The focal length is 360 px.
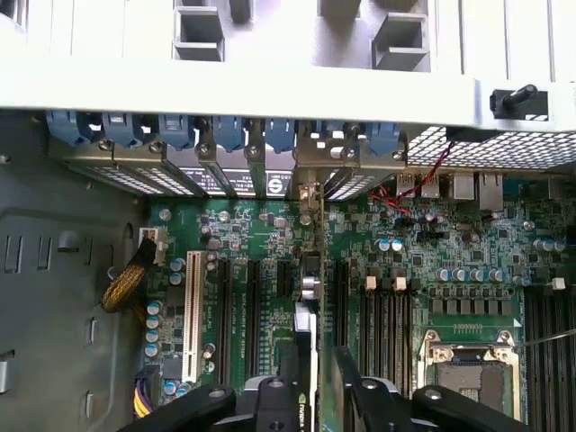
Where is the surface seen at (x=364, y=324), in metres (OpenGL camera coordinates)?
(0.054, -0.074, -0.250)

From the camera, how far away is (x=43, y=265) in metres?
0.146

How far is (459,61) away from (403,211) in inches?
6.17

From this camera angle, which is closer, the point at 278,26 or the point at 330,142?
the point at 330,142

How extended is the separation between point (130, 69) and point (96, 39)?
0.226 m

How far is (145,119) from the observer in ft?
0.454

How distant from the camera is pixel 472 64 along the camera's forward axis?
30.0cm

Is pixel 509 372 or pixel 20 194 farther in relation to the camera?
pixel 509 372

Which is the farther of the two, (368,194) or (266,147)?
(368,194)

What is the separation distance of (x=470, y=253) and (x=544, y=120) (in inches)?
6.63

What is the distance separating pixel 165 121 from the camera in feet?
0.435

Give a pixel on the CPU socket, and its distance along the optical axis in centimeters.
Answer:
(468,370), 25.2 centimeters

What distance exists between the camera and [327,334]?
24.9 cm

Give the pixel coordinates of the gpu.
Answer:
(305, 338)

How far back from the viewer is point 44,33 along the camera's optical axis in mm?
274

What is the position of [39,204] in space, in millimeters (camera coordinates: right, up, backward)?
(-100, 6, -141)

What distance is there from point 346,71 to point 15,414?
0.559 feet

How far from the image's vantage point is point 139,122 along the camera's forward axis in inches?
5.38

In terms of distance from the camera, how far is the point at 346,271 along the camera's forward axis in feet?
0.811
